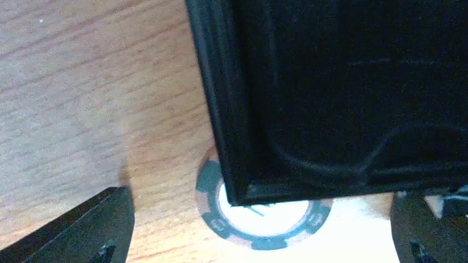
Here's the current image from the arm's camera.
Q: For alignment with the black case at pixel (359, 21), how much vertical motion in the tool frame does the gripper need?
Options: up 0.056 m | down 0.056 m
A: up 0.056 m
Q: In this picture, how far from the camera is the black case?
Options: 0.204 m | 0.117 m | 0.067 m
A: 0.067 m
Q: Sideways adjustment for the black case?
Options: left 0.020 m | right 0.020 m
A: right 0.020 m
